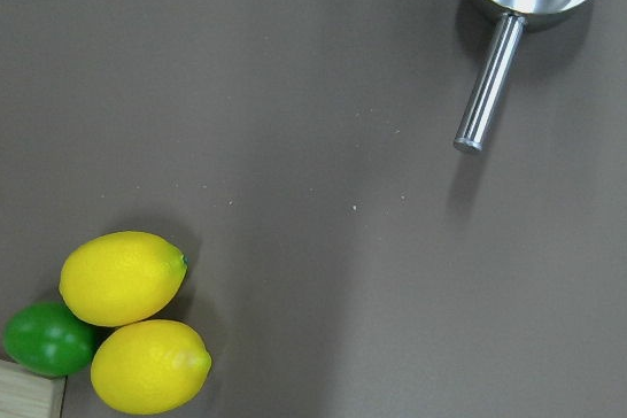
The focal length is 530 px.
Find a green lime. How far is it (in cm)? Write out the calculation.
Pixel: (47, 338)
Endpoints: (15, 315), (86, 366)
Apparent size = sqrt((86 - 15)**2 + (366 - 315)**2) = 87 px
Physical size ~ 6.3 cm
Depth = focal length * physical size / apparent size = 530 * 6.3 / 87 = 38.4 cm
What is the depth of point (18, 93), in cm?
43.7
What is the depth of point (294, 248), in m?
0.408
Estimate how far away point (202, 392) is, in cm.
41.4
